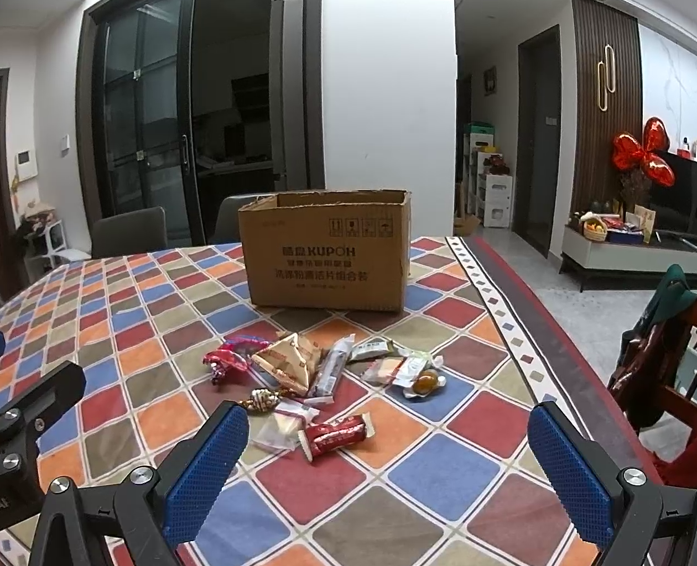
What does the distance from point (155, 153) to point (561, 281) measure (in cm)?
280.4

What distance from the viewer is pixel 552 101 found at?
89.28 inches

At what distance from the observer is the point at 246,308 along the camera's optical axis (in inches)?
20.36

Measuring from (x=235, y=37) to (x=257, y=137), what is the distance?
125.9cm

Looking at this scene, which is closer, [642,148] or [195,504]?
[195,504]

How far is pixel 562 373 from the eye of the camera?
312 mm

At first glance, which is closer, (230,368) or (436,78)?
(230,368)

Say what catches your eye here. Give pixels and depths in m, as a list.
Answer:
- red foil balloon (643, 152): 1.671 m
- desk (439, 478): 0.225 m
- fridge (287, 87): 1.510 m
- low TV cabinet (643, 257): 1.780 m

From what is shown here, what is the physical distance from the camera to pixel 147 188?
1.686 meters

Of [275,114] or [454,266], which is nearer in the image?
[454,266]

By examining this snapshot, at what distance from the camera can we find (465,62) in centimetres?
384.5

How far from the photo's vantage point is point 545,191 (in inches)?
105.01

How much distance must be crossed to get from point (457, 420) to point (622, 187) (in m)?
2.720

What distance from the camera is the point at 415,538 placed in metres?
0.180

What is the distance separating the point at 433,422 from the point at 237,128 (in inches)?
153.54

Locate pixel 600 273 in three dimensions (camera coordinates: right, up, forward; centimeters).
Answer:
(172.2, 8.8, 188.5)

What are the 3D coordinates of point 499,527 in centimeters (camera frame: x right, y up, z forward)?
(10.1, -17.1, 17.6)

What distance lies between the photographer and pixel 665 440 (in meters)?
0.745
